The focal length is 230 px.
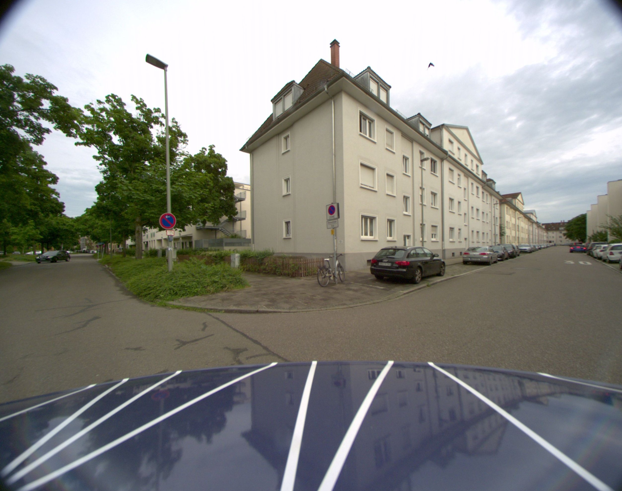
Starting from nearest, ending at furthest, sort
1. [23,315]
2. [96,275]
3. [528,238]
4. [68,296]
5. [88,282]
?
[23,315] → [68,296] → [88,282] → [96,275] → [528,238]

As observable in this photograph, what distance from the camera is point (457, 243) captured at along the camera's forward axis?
24158 millimetres

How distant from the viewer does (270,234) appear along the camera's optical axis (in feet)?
58.0

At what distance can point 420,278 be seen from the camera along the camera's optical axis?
8.52 meters

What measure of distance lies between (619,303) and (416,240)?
11.7 meters

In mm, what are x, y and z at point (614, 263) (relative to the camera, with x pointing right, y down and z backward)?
(25458, 1508, -18476)

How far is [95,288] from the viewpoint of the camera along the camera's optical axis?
10395mm

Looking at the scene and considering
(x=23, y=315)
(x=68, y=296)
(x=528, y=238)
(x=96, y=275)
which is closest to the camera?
(x=23, y=315)

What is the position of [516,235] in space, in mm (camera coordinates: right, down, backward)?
(51828, -2456, -55948)

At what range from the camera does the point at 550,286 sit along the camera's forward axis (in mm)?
8806

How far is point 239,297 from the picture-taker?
7.33 metres

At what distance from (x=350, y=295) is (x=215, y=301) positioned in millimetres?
4306

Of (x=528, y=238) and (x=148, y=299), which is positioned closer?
(x=148, y=299)

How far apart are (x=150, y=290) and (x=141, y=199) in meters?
5.39

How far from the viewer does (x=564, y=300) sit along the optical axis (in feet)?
21.7

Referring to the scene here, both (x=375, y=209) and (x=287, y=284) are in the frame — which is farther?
(x=375, y=209)

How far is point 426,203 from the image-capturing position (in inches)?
758

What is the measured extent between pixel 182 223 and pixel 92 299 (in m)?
4.84

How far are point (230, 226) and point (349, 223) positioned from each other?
27.1m

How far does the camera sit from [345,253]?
12087 mm

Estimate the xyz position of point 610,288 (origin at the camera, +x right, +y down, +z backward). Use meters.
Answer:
(11.51, 1.66, -8.45)

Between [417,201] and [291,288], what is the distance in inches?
557
